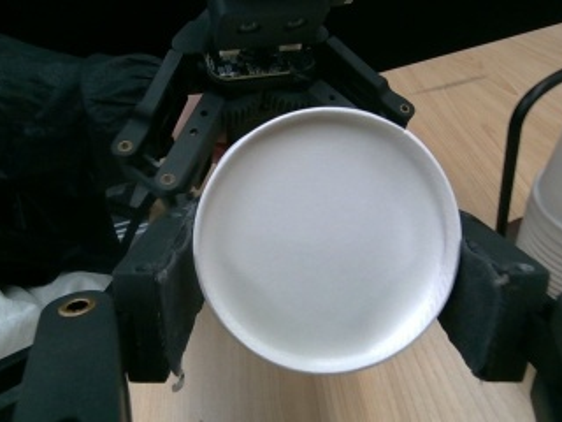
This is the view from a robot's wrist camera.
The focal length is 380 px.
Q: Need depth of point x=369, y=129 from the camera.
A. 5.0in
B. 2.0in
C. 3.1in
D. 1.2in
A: C. 3.1in
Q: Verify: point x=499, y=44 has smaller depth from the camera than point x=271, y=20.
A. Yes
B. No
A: B. No
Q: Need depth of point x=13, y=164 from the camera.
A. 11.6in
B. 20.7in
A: A. 11.6in
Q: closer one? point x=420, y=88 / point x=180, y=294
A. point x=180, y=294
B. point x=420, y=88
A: A. point x=180, y=294
